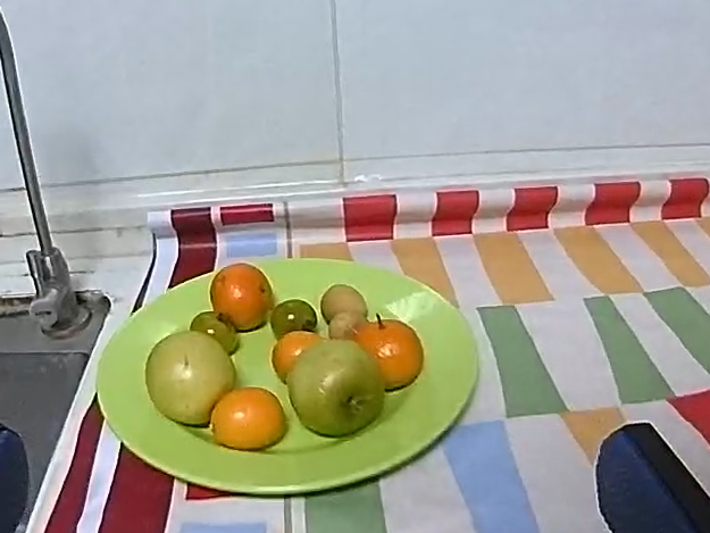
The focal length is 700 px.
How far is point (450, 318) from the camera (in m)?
0.423
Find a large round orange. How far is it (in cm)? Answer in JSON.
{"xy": [248, 419], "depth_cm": 34.0}
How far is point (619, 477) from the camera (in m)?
0.101
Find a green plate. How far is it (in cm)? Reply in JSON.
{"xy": [305, 465], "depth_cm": 32.4}
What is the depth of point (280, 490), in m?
0.307
